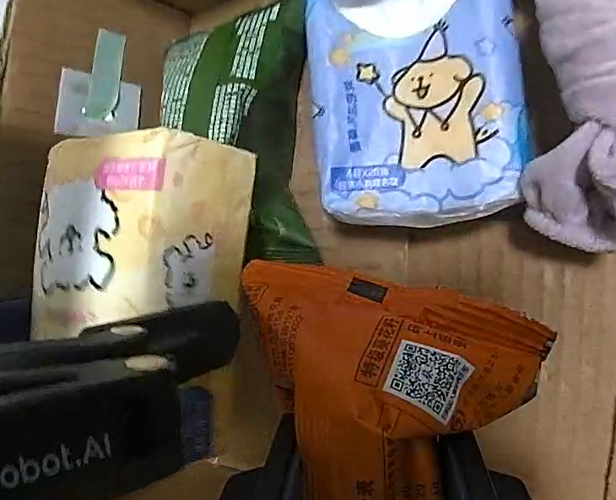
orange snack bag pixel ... (394,399)
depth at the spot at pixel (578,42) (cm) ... 11.3
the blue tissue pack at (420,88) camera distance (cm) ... 14.1
